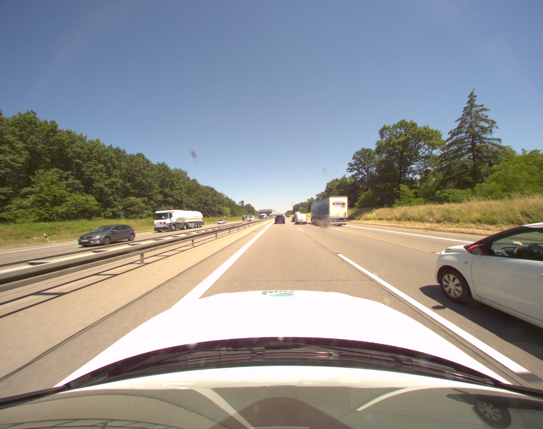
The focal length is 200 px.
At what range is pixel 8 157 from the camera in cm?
2851

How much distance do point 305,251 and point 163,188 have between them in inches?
2631

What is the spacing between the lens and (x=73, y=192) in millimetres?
35080

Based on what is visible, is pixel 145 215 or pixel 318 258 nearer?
pixel 318 258

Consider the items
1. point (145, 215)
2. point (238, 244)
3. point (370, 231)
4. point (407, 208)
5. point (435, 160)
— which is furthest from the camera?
point (145, 215)

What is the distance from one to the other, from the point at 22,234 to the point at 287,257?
1122 inches

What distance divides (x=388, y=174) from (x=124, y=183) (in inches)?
2374

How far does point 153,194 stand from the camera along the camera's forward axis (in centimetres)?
5909

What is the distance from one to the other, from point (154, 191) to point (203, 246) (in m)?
57.7

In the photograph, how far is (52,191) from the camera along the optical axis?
3047 cm

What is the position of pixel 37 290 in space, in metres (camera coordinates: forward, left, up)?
(4.60, 5.38, -1.71)

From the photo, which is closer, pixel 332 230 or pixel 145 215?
pixel 332 230

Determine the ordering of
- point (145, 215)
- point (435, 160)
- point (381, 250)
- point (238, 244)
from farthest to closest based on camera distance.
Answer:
point (145, 215) > point (435, 160) > point (238, 244) > point (381, 250)

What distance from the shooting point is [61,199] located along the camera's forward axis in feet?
105

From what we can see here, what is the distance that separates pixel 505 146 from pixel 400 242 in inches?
1299

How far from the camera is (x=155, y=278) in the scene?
5157mm

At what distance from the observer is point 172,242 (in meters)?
8.10

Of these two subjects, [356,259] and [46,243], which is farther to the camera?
[46,243]

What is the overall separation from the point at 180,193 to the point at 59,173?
1621 inches

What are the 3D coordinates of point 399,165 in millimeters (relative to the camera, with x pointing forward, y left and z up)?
(40746, -24828, 9410)

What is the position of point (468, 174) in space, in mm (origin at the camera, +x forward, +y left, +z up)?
(24417, -23204, 4606)

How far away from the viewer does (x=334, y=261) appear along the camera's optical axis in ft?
21.9

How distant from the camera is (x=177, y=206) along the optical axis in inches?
2853
